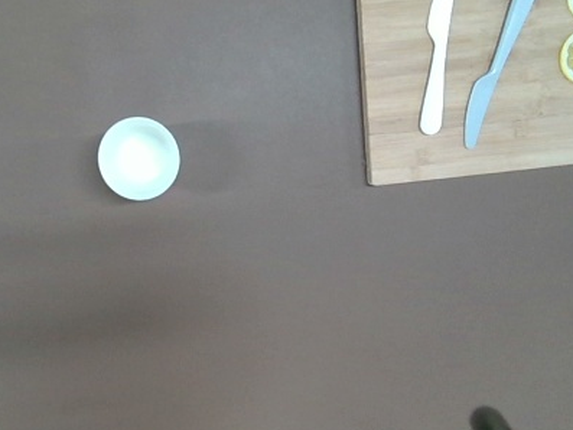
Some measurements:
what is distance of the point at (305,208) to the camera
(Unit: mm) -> 628 mm.
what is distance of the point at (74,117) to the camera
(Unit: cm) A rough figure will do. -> 58 cm from the camera.
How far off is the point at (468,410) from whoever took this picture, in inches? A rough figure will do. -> 27 in or so.
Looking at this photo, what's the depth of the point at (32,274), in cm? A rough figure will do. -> The point at (32,274) sits about 59 cm away.
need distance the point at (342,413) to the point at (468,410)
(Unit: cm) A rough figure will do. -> It's about 16 cm.
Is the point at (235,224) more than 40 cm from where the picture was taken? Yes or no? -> yes
